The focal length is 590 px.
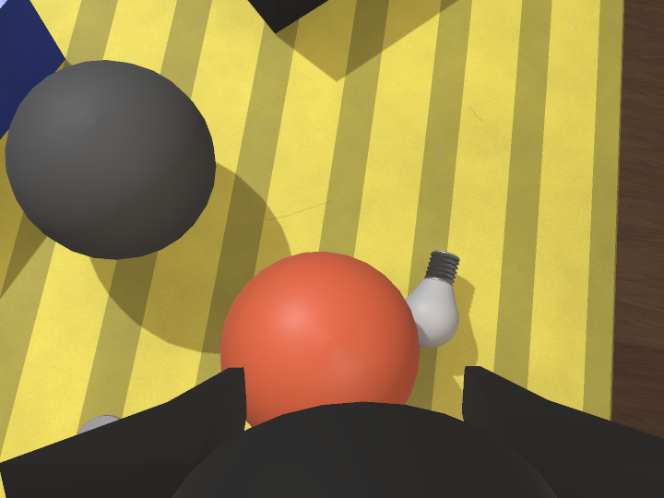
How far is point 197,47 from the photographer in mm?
253

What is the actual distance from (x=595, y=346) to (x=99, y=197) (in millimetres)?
201

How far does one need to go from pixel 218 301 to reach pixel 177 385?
35mm

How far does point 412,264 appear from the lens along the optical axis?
244mm

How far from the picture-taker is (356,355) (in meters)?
0.17

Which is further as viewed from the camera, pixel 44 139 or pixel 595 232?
pixel 595 232

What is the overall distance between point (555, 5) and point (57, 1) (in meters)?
0.23

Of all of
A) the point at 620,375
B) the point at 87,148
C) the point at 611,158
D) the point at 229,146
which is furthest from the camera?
the point at 620,375

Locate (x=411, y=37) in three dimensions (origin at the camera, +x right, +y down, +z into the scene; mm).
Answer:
(36, -96, 266)

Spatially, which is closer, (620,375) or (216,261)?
(216,261)

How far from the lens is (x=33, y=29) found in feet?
0.71

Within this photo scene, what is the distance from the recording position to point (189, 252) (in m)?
0.23

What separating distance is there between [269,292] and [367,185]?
0.09m

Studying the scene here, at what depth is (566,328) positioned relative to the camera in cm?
24.6

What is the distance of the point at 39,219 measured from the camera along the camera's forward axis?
7.18 inches

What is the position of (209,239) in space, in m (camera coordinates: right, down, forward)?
(-0.049, -0.004, 0.236)

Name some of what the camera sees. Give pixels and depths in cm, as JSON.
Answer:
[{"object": "ball", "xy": [320, 337], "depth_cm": 16.6}, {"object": "bulb", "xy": [436, 302], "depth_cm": 21.9}]

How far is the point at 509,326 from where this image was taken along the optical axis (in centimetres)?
24.3
